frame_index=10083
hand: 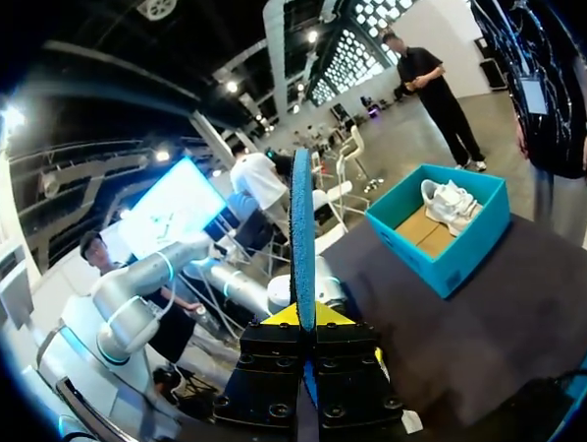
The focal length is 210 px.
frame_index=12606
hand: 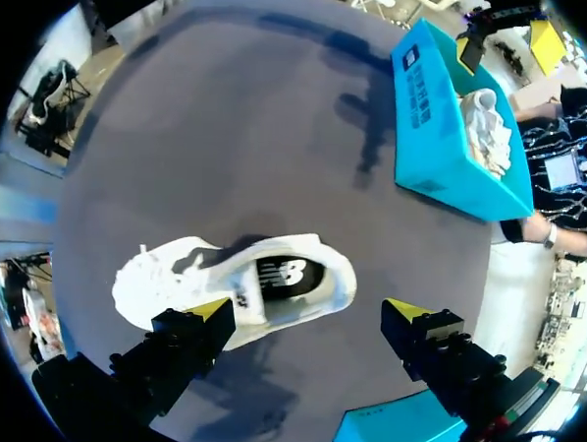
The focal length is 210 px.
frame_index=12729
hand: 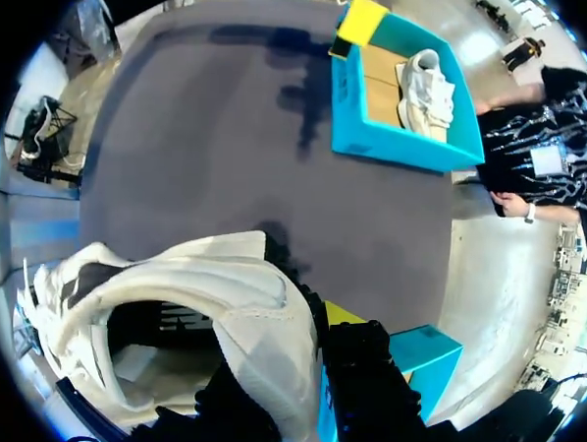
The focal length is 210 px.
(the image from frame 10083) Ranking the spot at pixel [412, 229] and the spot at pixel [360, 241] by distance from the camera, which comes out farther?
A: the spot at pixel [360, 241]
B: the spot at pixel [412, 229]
A
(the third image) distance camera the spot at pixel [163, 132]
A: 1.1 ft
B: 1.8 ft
A
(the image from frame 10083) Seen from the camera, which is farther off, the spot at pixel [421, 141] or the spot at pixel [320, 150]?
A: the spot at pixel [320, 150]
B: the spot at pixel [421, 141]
A
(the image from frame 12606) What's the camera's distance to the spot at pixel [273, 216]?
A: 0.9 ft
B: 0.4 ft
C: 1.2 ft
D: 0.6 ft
A
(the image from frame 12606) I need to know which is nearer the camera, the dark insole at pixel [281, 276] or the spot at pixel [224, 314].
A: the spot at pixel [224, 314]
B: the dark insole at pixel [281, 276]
A
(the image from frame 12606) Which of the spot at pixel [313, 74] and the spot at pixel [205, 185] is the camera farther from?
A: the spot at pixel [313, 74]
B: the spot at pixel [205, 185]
A
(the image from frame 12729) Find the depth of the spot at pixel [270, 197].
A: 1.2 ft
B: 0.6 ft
A
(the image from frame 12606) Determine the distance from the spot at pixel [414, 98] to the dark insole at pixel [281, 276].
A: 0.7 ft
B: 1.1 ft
B
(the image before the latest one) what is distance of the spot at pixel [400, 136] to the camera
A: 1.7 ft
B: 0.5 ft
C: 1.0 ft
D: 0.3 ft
C
